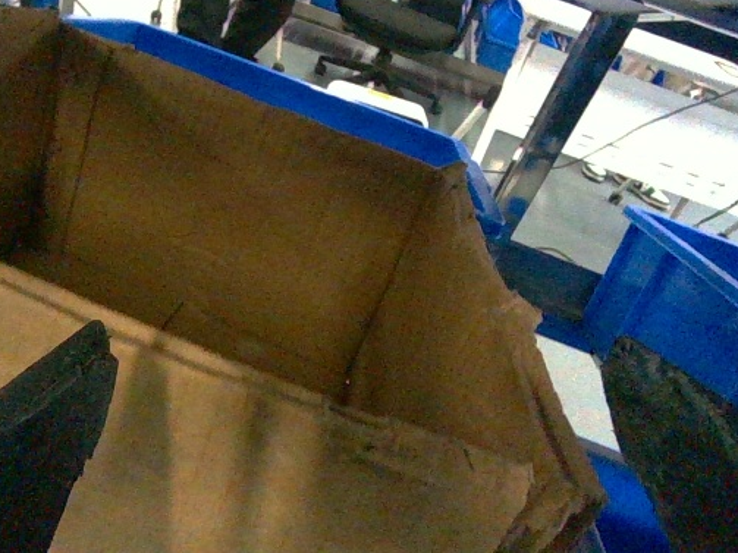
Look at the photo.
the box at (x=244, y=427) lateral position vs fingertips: 2.3 cm left
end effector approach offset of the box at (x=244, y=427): 1.4 cm
